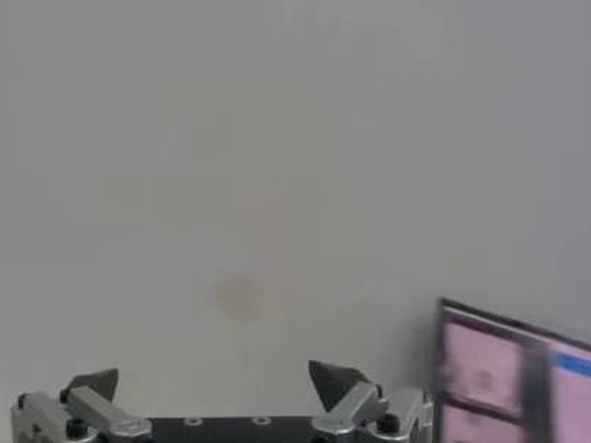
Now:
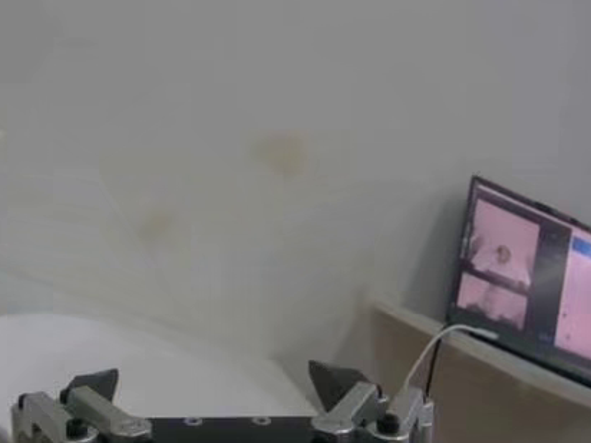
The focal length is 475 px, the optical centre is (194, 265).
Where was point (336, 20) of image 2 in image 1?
[279, 159]
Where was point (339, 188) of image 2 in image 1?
[302, 322]
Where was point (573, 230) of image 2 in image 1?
[552, 344]
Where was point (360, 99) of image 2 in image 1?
[313, 231]
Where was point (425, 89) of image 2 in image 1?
[377, 215]
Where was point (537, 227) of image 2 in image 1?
[514, 345]
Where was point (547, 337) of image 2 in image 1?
out of view
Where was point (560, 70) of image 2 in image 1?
[506, 187]
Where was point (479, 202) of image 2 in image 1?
[449, 326]
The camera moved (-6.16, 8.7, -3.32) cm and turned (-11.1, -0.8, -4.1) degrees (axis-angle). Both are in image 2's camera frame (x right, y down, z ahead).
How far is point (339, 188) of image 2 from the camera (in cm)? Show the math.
Match in image 1: (302, 322)
Lens distortion: small
Corrected for the turn = (302, 322) rotated by (11.1, 0.8, 4.1) degrees = (307, 238)
Parallax in y = 238 − 188 = 50 px
Pixels from centre = 238 − 265 = -27 px
Depth = (focal length × move down − pixels from centre × move ahead) / parallax = (475 × 8.7 − (-27) × (-3.32)) / 50 = (4132.5 − 89.64) / 50 = 4042.86 / 50 = 80.9 cm
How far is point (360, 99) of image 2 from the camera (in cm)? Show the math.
Match in image 1: (313, 231)
Lens distortion: small
Corrected for the turn = (313, 231) rotated by (11.1, 0.8, 4.1) degrees = (330, 145)
Parallax in y = 145 − 99 = 46 px
Pixels from centre = 145 − 265 = -120 px
Depth = (focal length × move down − pixels from centre × move ahead) / parallax = (475 × 8.7 − (-120) × (-3.32)) / 46 = (4132.5 − 398.4) / 46 = 3734.1 / 46 = 81.2 cm
